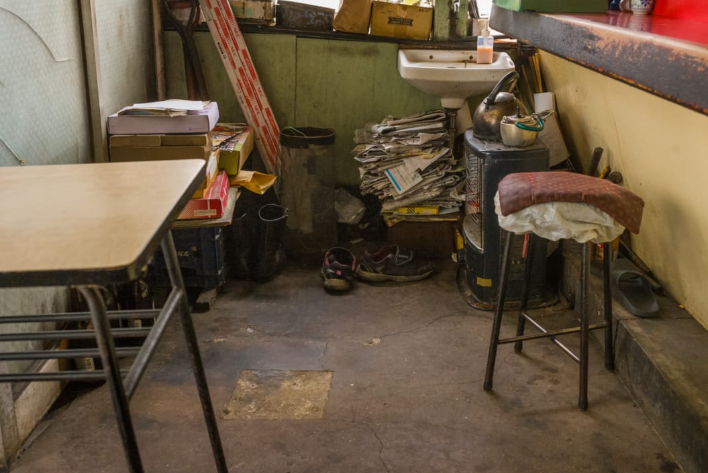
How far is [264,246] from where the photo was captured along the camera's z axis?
3569mm

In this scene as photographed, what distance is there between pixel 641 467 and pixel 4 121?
2.28 metres

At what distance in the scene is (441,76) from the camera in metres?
3.45

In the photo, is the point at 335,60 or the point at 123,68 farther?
the point at 335,60

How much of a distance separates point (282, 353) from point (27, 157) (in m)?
1.21

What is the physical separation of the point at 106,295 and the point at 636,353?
1.99 m

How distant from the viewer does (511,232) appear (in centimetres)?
238

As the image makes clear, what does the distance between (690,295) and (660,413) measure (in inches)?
22.9

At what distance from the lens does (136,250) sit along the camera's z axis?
43.9 inches

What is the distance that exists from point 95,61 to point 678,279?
8.43 ft

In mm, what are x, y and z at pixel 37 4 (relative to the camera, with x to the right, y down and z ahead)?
(-1134, -830, 2488)

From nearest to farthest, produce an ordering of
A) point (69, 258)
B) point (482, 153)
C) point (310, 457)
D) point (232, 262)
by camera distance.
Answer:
point (69, 258) < point (310, 457) < point (482, 153) < point (232, 262)

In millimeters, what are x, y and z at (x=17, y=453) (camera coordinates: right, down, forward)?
(-1058, 682, 2162)

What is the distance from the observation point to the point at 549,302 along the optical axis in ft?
10.7

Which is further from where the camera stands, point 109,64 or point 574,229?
point 109,64

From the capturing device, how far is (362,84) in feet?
13.7

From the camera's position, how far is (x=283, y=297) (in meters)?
3.41

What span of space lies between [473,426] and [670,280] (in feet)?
3.59

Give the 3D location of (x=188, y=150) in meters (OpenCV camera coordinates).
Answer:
(-0.74, -0.39, 3.11)

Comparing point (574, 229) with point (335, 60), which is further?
point (335, 60)

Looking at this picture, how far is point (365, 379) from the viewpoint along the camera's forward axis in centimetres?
263

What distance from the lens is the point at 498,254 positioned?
10.3 ft

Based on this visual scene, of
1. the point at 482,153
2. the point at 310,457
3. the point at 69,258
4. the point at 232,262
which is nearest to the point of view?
the point at 69,258
